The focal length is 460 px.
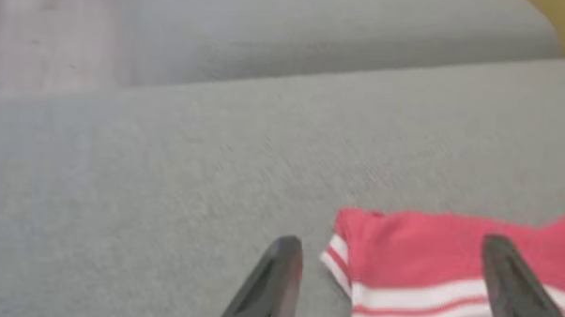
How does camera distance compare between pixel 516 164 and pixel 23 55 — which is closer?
pixel 516 164

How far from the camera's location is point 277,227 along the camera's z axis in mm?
222

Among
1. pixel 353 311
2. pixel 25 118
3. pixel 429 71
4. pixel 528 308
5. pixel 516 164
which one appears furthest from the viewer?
pixel 429 71

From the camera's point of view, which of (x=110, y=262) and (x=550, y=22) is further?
(x=550, y=22)

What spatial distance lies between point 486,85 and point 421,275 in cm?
23.9

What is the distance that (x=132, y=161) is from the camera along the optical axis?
10.40 inches

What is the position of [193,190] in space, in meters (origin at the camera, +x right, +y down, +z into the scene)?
(-0.043, 0.017, 0.244)

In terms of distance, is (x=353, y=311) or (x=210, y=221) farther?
(x=210, y=221)

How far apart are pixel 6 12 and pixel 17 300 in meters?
1.272

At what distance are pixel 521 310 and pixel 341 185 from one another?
6.94 inches

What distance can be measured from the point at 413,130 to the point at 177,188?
149 mm

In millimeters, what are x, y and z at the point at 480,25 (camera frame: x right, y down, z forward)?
(252, -175, 573)

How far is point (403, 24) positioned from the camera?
1.774 ft

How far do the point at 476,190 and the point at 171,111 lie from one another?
0.193 m

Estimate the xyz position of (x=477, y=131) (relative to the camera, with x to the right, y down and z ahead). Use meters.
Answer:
(0.131, -0.020, 0.296)

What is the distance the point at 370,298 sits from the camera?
174 millimetres

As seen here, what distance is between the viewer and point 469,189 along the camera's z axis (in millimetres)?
244

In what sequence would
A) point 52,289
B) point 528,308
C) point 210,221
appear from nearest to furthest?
1. point 528,308
2. point 52,289
3. point 210,221

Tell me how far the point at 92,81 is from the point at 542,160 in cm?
95.3

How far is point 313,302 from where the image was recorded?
0.614 feet

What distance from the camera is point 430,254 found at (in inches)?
7.32

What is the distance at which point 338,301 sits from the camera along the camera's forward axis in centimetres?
18.8

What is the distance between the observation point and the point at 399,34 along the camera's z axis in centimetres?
53.2
